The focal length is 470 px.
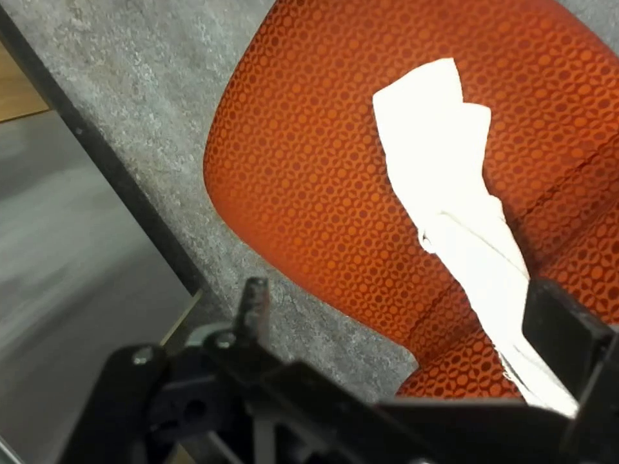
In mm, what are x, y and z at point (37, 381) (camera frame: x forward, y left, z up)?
(853, 495, -271)

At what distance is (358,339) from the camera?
1.37 meters

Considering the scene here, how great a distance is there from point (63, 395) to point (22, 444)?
11.4cm

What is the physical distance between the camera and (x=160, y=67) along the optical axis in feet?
3.94

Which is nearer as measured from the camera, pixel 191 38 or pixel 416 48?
pixel 416 48

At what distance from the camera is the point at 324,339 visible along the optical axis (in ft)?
4.58

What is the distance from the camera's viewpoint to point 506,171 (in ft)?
2.05

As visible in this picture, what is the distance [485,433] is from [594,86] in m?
0.59

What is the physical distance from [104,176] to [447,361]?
1.10 meters

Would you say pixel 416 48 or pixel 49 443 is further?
pixel 49 443

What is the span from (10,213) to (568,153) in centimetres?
100.8

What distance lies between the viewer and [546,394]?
0.41 meters

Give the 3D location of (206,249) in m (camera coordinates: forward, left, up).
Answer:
(1.376, 0.300, -0.052)

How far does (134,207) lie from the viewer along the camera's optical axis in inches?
52.75

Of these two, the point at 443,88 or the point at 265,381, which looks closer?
the point at 265,381

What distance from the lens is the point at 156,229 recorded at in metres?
1.37

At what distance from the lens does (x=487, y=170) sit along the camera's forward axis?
2.071ft

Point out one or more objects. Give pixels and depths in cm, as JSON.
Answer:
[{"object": "towel", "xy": [436, 161], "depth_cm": 62.1}]
